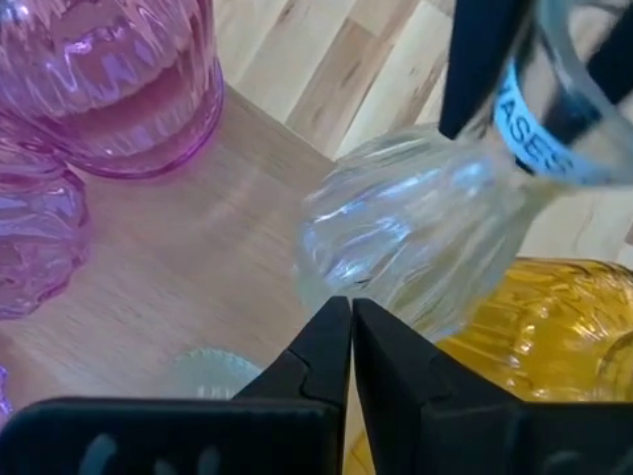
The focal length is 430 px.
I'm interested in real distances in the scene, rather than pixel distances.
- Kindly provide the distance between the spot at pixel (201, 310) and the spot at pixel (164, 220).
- 1.5 inches
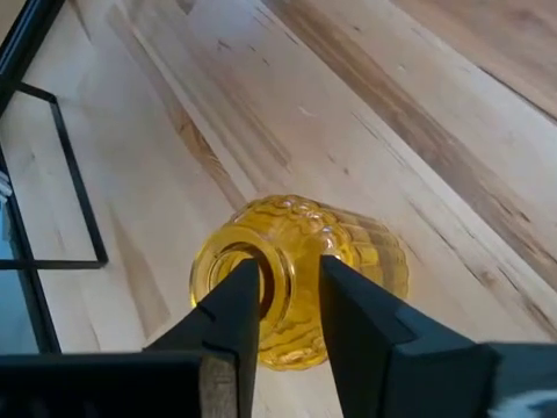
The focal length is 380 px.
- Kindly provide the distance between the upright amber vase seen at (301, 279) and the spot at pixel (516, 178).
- 4.6 inches
